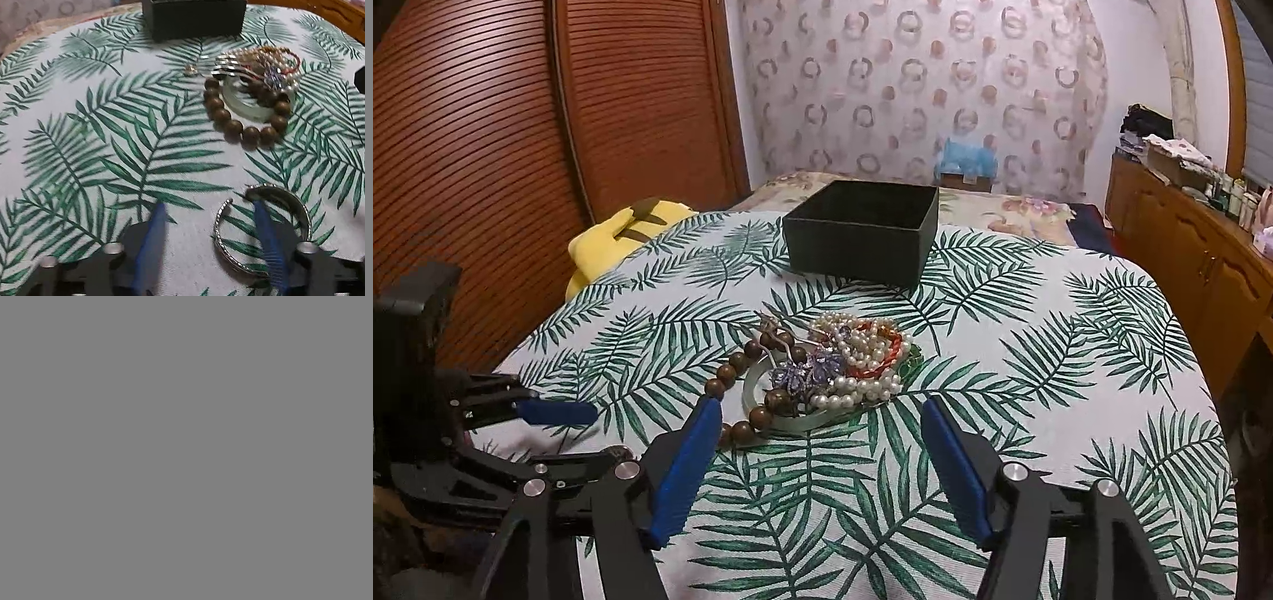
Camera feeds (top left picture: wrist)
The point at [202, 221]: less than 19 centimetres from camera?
Yes
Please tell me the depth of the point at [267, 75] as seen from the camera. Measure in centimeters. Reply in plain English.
It's about 19 centimetres away.
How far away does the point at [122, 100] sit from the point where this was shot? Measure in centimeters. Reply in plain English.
The point at [122, 100] sits about 20 centimetres away.
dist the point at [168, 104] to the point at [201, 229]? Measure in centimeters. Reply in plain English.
Around 11 centimetres.
